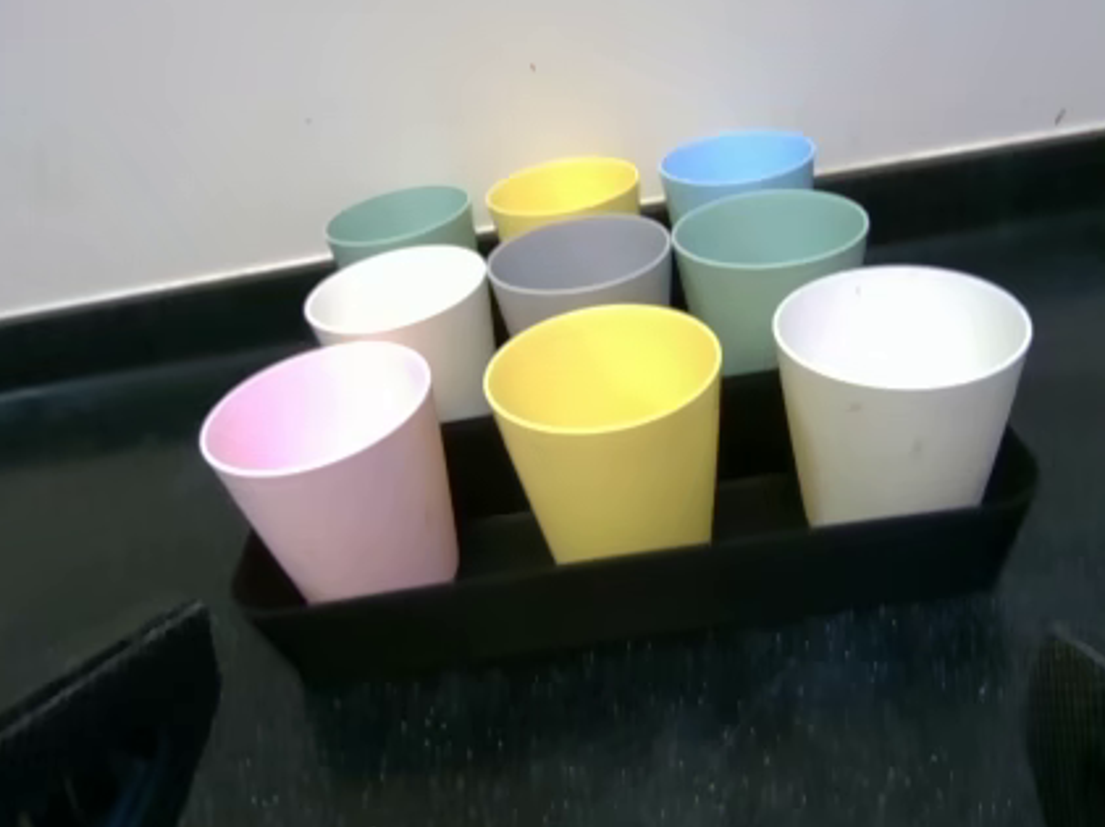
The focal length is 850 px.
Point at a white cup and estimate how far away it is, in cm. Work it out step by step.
Pixel: (904, 334)
Edge pixels: (894, 267), (925, 509)
Span in pixels = sqrt((925 - 894)^2 + (509 - 267)^2) = 244 px
Physical span ≈ 8.5 cm
Depth = focal length * physical span / span in pixels = 850 * 8.5 / 244 = 29.6 cm
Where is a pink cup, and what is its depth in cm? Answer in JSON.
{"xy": [321, 434], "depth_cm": 31.8}
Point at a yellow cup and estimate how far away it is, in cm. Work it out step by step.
Pixel: (602, 384)
Edge pixels: (593, 307), (630, 551)
Span in pixels = sqrt((630 - 593)^2 + (551 - 307)^2) = 247 px
Physical span ≈ 9.0 cm
Depth = focal length * physical span / span in pixels = 850 * 9.0 / 247 = 31.0 cm
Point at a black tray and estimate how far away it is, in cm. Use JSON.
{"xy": [778, 571], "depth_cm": 27.5}
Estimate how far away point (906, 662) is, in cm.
26.8
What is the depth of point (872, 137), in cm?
50.8
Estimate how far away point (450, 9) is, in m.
0.459
